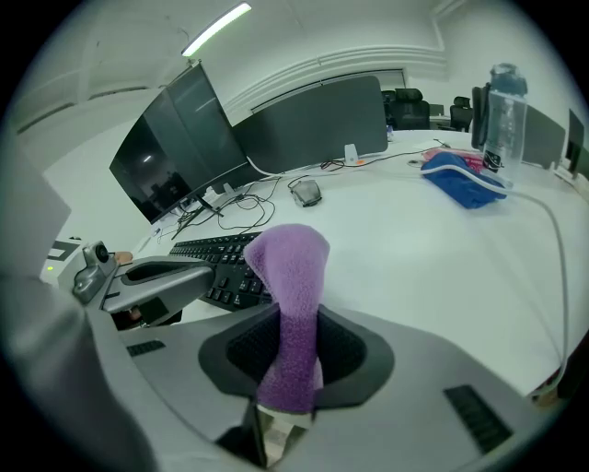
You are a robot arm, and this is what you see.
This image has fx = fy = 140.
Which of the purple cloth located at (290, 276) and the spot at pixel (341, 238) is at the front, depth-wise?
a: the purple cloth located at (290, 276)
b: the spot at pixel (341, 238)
a
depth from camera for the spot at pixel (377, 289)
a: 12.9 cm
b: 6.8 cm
a
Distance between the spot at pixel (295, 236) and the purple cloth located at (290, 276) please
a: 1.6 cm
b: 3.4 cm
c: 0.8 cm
b
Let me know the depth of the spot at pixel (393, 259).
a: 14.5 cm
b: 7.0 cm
a
